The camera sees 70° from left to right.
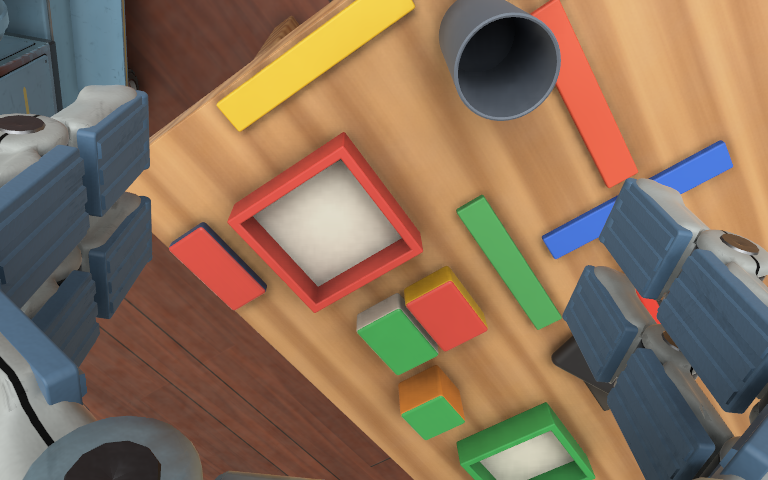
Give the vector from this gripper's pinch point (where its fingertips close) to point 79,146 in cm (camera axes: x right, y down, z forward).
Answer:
(-5.8, -1.2, -4.2)

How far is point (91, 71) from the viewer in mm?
1032

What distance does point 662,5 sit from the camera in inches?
17.27

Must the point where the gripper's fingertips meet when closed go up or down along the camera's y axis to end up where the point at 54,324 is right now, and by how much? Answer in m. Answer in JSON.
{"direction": "down", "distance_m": 0.022}

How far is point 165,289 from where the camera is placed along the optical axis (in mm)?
1489

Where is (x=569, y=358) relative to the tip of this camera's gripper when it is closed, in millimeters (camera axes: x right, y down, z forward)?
(205, 137, 461)

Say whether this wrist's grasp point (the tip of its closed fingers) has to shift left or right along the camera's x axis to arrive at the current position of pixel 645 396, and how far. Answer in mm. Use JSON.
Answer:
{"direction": "right", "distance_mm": 59}

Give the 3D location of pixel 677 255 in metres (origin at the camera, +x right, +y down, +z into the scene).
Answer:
(0.066, 0.003, 0.124)

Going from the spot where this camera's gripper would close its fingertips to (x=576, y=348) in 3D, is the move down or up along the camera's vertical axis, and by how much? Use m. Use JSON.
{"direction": "down", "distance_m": 0.124}

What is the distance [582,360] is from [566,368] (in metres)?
0.02

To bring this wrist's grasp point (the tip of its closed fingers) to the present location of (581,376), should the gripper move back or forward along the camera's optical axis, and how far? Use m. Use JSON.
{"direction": "forward", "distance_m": 0.477}

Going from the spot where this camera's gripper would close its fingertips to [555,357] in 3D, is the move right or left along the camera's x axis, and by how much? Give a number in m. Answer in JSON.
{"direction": "right", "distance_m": 0.192}

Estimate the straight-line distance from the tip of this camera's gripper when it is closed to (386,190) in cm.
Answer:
36.1

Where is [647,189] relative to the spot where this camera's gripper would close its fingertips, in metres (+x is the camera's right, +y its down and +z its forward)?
(0.066, -0.007, -0.012)

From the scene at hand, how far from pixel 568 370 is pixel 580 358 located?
2.1 cm

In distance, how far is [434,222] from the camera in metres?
0.54

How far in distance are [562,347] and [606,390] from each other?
85 mm

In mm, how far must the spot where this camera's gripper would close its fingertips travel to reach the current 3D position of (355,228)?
383

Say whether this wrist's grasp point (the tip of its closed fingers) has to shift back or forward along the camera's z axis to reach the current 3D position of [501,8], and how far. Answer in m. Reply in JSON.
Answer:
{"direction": "forward", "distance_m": 0.201}

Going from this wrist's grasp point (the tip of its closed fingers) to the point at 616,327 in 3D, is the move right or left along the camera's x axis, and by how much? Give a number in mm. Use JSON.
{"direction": "right", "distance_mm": 59}
